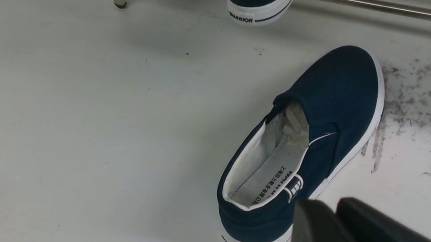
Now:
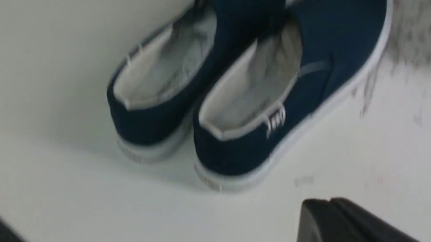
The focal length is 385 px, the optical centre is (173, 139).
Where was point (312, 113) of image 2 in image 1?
[327, 176]
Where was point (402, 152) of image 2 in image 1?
[418, 207]
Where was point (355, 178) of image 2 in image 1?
hidden
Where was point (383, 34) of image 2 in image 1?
[382, 99]
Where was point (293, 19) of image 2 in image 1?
[297, 97]
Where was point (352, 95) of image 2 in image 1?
[362, 156]
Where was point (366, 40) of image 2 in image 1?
[367, 107]
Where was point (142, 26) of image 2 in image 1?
[162, 107]
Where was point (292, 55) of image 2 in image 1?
[300, 126]
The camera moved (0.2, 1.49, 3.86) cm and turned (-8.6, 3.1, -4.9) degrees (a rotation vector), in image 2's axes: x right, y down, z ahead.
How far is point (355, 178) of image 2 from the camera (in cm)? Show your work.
Same point in image 1: hidden, so can't triangulate
Depth ≈ 34.2 cm
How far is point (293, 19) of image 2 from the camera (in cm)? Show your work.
Same point in image 1: (297, 97)
Lens distortion: small
With the camera's turn undone = (297, 97) rotated by (8.6, -3.1, 4.9) degrees = (283, 48)
Parallax in y = 48 − 19 = 29 px
Pixels from centre = 48 − 139 = -91 px
Depth = (focal length × move down − pixels from centre × move ahead) ÷ parallax = (385 × 1.49 − (-91) × 3.86) ÷ 29 = (573.65 − (-351.26)) ÷ 29 = 924.91 ÷ 29 = 31.9 cm
